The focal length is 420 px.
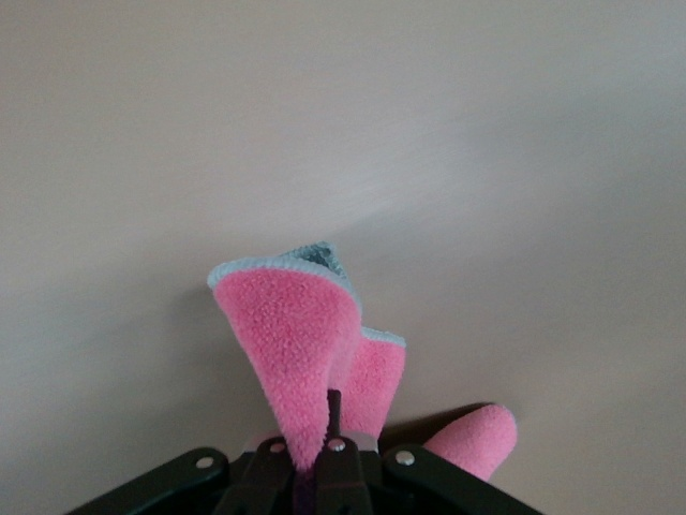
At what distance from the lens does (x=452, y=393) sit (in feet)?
0.765

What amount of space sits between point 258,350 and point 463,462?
0.433 feet

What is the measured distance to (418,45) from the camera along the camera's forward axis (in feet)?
0.737

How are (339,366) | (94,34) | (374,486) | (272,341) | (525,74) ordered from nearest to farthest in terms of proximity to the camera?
(374,486)
(272,341)
(339,366)
(94,34)
(525,74)

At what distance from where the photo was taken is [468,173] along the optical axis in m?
0.230

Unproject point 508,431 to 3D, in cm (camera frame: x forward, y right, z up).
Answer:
(22.1, 8.8, -9.3)

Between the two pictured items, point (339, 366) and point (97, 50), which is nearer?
point (339, 366)

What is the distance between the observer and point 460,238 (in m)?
0.231

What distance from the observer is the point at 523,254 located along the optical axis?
0.774ft

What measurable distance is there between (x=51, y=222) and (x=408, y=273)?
185 mm

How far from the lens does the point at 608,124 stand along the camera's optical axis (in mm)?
240

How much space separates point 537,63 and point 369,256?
14.6 centimetres

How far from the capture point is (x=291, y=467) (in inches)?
4.30

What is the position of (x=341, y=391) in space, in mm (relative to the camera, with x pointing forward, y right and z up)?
(158, -2, -50)

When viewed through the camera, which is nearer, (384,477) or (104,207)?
(384,477)

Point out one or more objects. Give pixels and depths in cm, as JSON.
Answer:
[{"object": "cloth", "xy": [311, 344], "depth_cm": 13.0}]

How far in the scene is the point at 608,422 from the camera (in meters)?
0.246

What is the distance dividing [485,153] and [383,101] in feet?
0.209
